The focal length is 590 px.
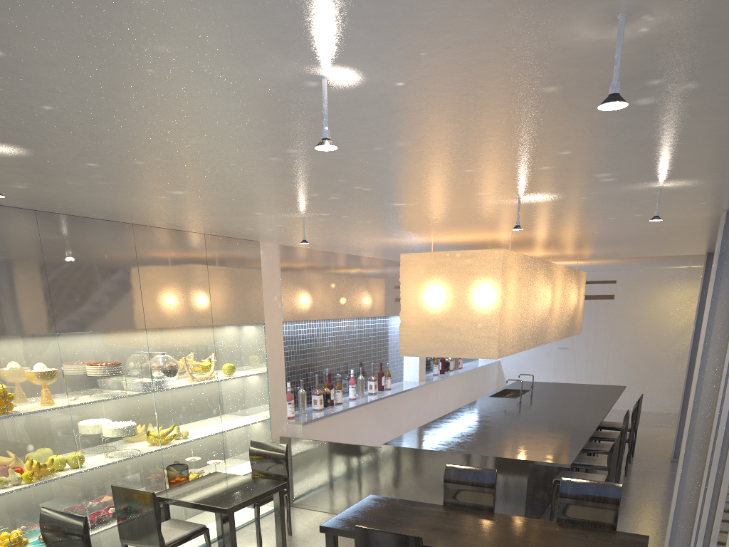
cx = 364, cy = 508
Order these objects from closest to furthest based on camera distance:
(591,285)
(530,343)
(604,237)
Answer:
1. (604,237)
2. (530,343)
3. (591,285)

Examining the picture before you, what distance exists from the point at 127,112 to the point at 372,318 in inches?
122

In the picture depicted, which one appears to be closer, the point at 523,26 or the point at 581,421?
the point at 523,26

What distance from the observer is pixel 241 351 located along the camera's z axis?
8.27ft

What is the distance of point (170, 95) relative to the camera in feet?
2.51

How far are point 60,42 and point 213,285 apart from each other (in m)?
1.77

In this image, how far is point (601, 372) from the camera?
18.1 ft

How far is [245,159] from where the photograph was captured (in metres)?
1.10

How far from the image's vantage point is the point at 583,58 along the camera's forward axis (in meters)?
0.66

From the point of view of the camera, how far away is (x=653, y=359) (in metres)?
5.30

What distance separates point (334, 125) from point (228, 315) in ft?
5.28

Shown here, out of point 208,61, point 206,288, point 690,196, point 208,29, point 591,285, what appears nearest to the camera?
point 208,29

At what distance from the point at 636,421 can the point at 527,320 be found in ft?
4.19

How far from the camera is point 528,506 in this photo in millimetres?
2471

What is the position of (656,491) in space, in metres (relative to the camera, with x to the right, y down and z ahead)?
(1.57, -0.09, 3.15)

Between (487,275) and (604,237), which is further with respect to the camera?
(604,237)

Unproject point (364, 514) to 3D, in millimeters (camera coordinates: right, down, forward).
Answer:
(-1, 18, 1910)

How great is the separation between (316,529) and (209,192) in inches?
60.0

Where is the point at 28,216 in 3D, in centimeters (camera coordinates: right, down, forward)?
(-94, -82, 164)

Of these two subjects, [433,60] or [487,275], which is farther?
[487,275]

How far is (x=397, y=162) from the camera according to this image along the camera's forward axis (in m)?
1.14

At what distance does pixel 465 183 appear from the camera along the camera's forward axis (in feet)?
4.42

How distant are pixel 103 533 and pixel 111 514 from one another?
0.23ft
